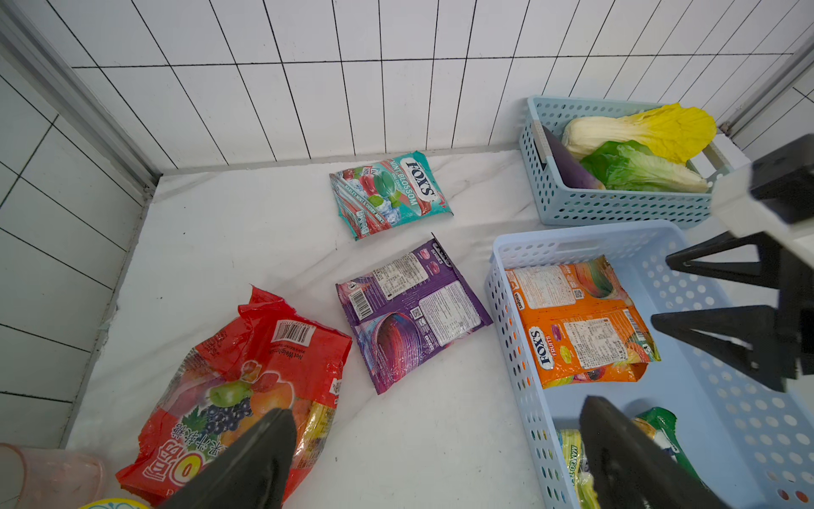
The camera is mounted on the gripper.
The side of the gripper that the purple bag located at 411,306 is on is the left.
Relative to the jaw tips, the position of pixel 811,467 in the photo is lower.
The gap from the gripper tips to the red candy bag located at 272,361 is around 23 centimeters.
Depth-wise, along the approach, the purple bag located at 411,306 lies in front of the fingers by 22 centimeters.
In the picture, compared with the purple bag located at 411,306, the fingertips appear lower.
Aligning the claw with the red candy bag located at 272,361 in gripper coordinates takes 14 centimeters left and 12 centimeters down.
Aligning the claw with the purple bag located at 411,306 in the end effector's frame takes 1 centimeter left and 12 centimeters down.
